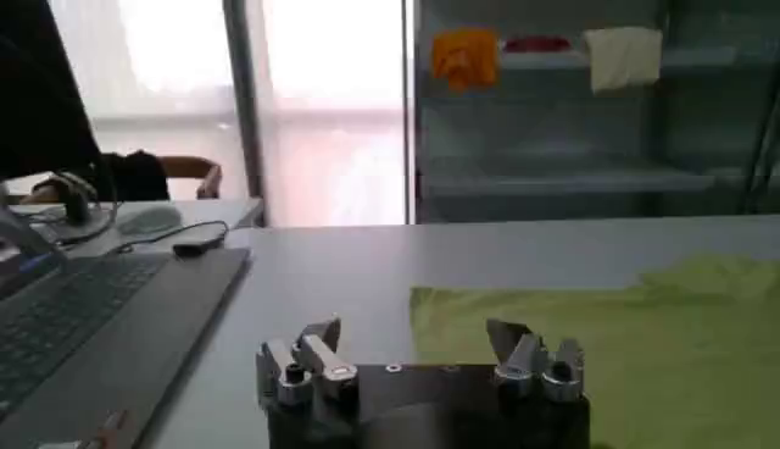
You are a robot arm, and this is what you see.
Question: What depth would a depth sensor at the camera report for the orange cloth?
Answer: roughly 109.1 centimetres

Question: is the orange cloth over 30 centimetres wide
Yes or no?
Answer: no

